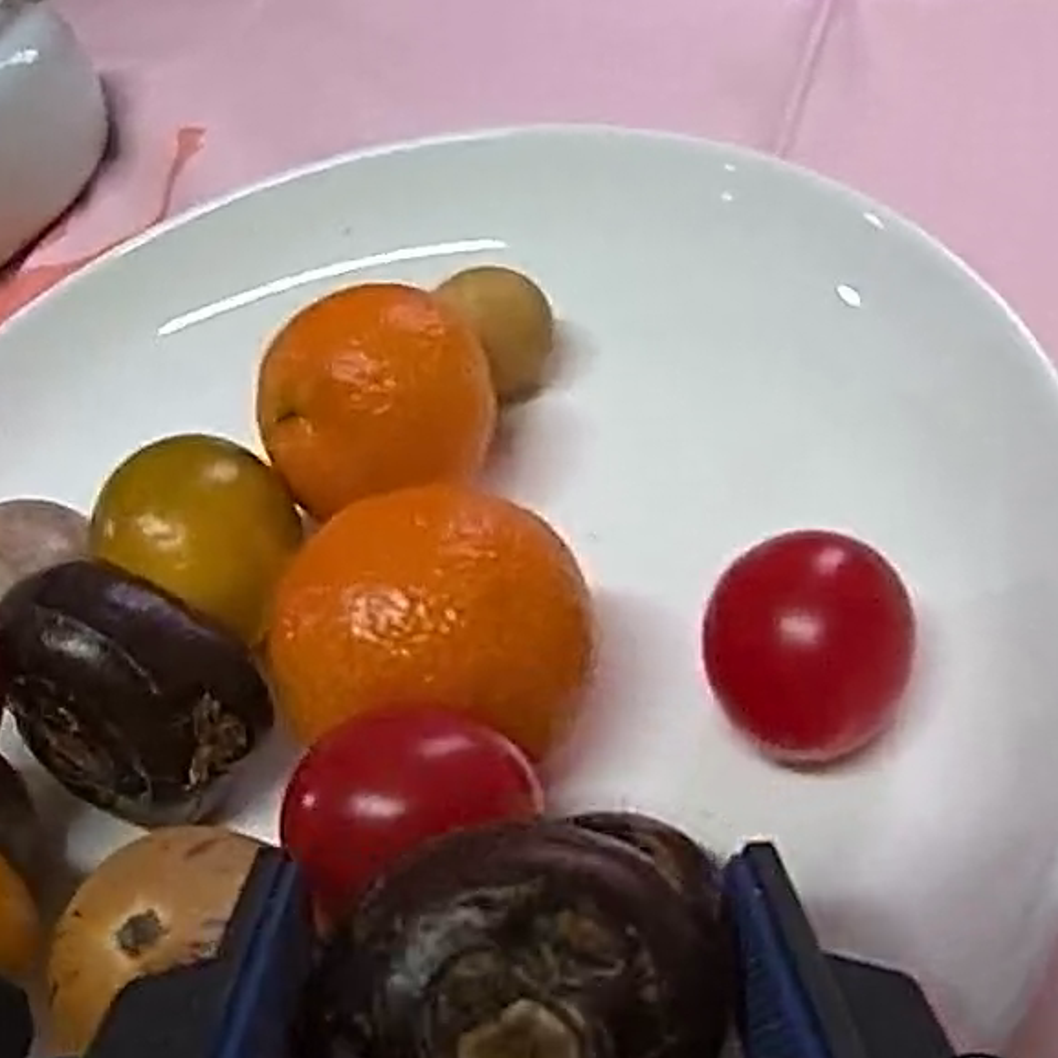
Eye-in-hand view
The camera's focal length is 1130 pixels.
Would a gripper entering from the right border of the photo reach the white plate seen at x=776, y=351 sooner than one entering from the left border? yes
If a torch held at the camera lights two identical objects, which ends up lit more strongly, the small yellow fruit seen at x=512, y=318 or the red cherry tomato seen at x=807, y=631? the red cherry tomato
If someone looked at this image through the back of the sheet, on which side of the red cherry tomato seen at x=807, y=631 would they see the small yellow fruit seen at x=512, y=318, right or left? right
